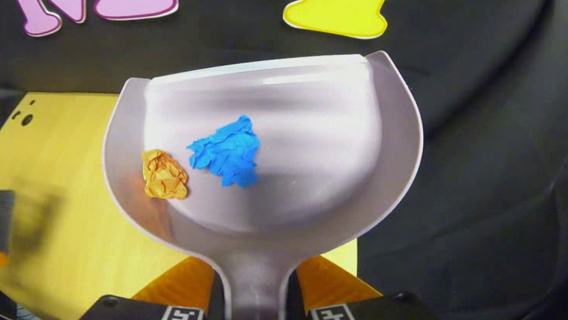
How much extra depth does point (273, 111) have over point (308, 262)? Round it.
5 centimetres.

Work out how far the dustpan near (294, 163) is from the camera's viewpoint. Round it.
15 centimetres.

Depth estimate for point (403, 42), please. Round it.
31 centimetres.

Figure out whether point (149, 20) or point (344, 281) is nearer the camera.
Point (344, 281).

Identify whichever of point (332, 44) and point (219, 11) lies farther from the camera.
Point (332, 44).

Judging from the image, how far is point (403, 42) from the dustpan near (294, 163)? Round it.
31 centimetres.

